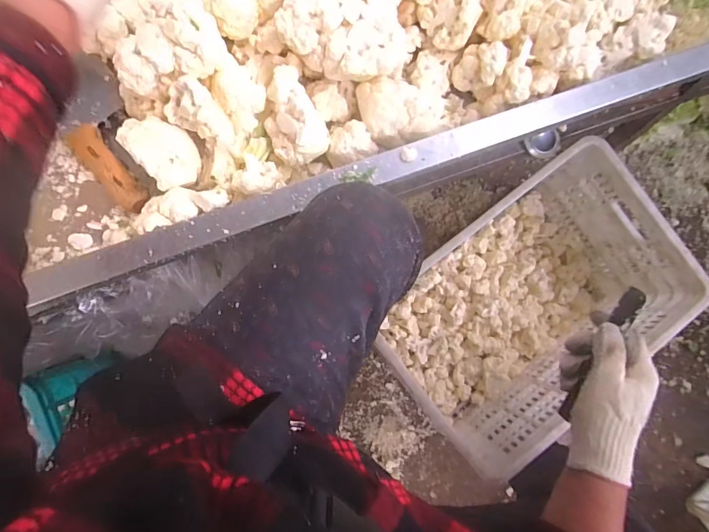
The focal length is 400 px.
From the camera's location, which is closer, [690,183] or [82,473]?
[82,473]

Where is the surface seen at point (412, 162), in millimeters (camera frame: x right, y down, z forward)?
(65, -112, 448)

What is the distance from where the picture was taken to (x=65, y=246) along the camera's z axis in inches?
18.62

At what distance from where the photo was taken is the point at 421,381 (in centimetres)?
82.3

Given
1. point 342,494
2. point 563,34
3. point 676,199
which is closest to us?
point 342,494

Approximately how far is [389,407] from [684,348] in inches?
29.93

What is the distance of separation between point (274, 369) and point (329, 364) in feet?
0.18

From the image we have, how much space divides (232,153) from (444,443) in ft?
2.36

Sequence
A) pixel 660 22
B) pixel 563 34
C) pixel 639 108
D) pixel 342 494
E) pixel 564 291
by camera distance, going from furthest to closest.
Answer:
pixel 564 291 → pixel 639 108 → pixel 660 22 → pixel 563 34 → pixel 342 494

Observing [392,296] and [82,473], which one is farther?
[392,296]

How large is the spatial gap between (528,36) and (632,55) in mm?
164

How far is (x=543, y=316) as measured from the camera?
0.84m

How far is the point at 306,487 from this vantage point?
25.6 cm

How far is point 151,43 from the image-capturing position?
421 millimetres

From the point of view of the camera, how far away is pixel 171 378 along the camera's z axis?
14.32 inches

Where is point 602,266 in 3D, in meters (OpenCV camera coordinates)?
(0.543, 0.004, 0.852)

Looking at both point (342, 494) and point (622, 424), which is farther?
point (622, 424)

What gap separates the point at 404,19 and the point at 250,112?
0.23 metres

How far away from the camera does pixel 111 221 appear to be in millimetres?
478

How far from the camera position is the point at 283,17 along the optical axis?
1.434 feet

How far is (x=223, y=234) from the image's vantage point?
0.43 m

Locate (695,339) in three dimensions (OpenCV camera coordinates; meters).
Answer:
(0.858, 0.187, 0.959)

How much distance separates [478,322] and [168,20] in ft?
2.19
